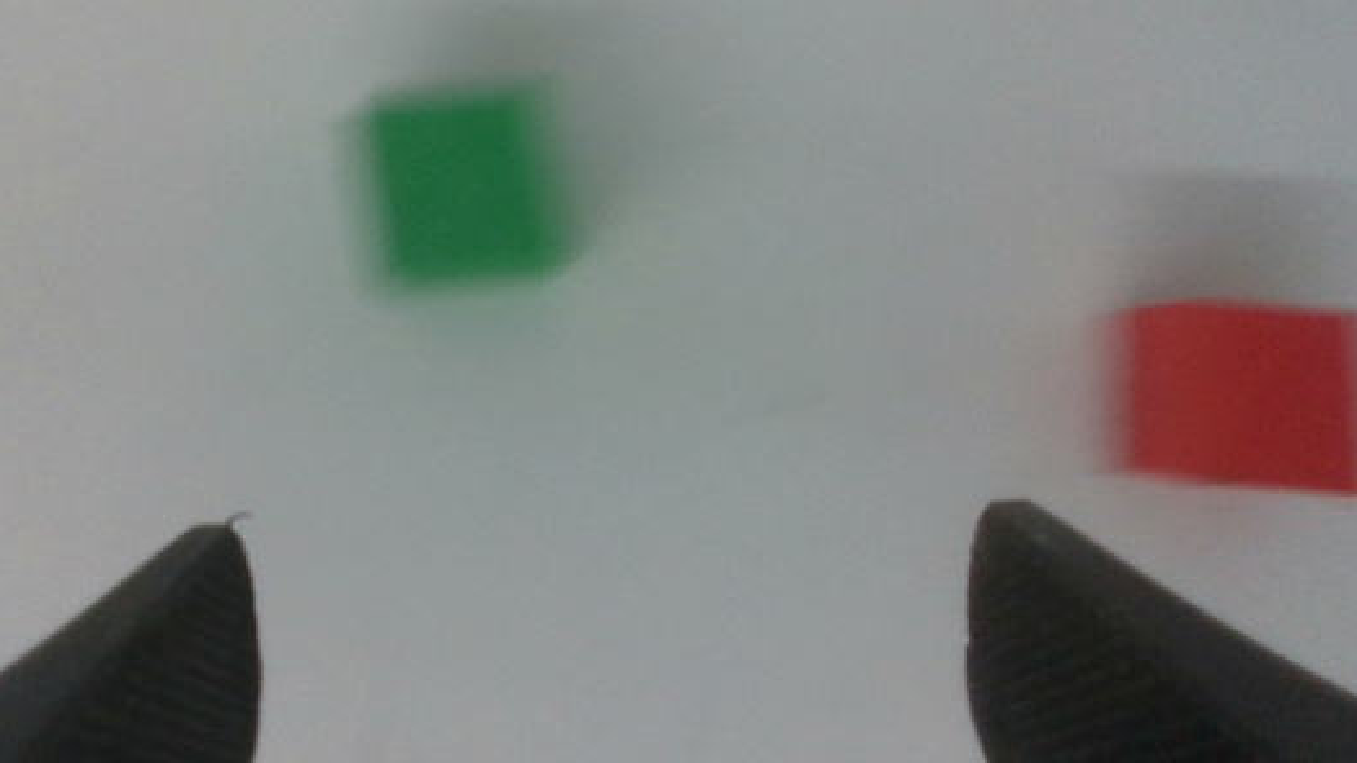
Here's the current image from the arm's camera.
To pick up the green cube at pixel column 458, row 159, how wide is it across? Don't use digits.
five centimetres

